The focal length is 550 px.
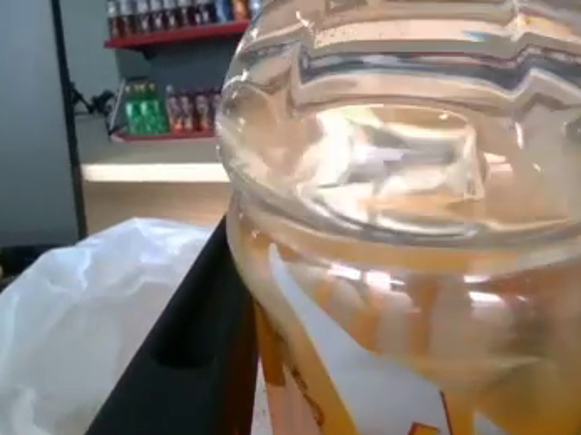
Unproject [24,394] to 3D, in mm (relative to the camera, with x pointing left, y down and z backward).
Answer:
(167, 112, -371)

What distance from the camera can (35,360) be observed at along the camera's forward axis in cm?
38.5

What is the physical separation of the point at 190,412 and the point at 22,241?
2.036ft

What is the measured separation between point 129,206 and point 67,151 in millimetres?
134

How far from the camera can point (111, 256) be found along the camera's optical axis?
16.74 inches

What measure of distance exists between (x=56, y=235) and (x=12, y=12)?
0.234 metres

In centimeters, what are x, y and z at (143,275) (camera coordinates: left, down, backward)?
(11.2, 4.5, -44.2)

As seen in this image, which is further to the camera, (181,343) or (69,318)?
(69,318)

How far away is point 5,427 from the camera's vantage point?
0.348 meters

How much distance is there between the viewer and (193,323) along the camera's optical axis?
0.294ft

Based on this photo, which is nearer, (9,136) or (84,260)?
(84,260)

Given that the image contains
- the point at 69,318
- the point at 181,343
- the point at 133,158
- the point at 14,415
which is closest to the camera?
the point at 181,343

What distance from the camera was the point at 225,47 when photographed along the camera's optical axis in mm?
2150

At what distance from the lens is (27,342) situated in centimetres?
38.2

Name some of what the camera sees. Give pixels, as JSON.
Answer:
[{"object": "bottle", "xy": [441, 223]}]

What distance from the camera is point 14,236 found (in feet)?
2.075

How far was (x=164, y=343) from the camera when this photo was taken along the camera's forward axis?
8.4 cm

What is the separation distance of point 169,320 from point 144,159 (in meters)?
0.519
